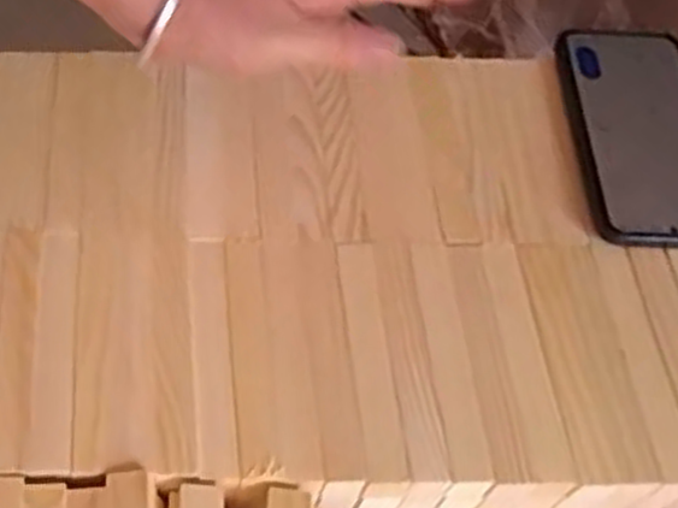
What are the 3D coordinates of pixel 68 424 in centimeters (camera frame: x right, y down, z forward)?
(-13.3, 8.4, 42.2)

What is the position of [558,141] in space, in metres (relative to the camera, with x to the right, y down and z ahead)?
(0.126, -0.066, 0.575)

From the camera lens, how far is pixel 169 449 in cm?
42.4

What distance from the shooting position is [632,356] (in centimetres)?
50.1

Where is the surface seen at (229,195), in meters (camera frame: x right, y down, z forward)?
(-0.065, -0.033, 0.516)

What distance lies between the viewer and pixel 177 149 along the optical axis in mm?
532

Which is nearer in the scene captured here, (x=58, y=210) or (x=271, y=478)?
(x=271, y=478)

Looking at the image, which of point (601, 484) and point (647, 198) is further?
point (647, 198)

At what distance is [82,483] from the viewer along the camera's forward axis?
0.407 meters

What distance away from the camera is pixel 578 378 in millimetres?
488

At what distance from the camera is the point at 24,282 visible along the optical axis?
0.458 m

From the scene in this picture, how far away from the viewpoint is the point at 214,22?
1.444ft

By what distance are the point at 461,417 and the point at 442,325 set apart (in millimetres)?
54

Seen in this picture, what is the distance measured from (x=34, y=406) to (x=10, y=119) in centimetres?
19.6

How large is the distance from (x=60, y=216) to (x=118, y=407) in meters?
0.124

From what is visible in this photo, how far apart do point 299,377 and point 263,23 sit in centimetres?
17.7

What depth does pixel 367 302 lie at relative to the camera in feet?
1.627

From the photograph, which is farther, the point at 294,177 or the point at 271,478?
the point at 294,177

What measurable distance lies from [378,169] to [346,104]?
54 millimetres

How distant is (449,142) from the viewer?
565 mm

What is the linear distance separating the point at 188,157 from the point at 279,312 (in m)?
0.116
